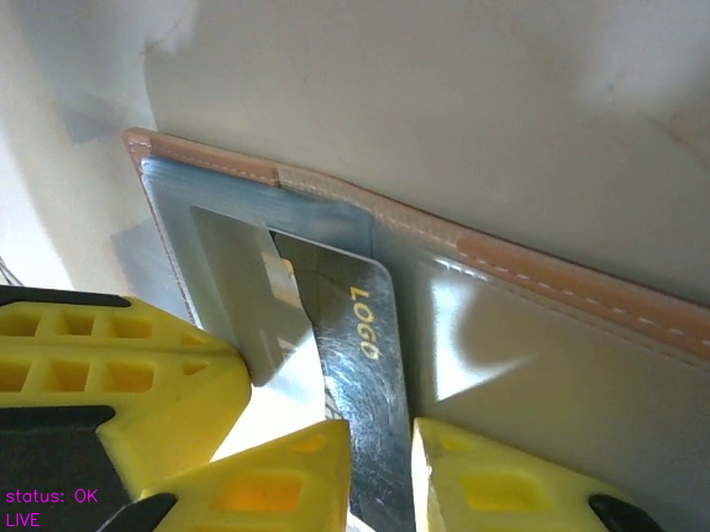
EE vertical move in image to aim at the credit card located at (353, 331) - up
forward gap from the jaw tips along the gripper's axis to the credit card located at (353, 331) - 0.6 centimeters
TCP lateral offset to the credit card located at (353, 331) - 0.5 centimeters left
